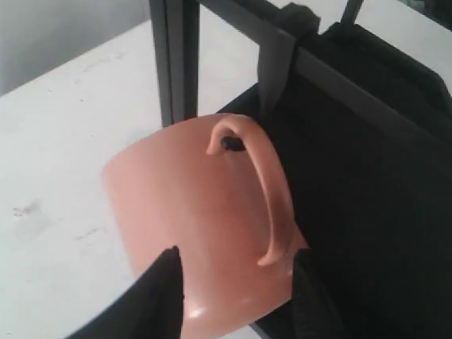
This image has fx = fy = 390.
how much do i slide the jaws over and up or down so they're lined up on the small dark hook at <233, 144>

0.1 in to the left; 1.0 in up

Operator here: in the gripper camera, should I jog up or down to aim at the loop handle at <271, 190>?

up

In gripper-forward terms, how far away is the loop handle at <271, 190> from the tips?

1.3 in

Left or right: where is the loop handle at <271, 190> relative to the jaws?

right

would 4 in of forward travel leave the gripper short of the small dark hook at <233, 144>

no

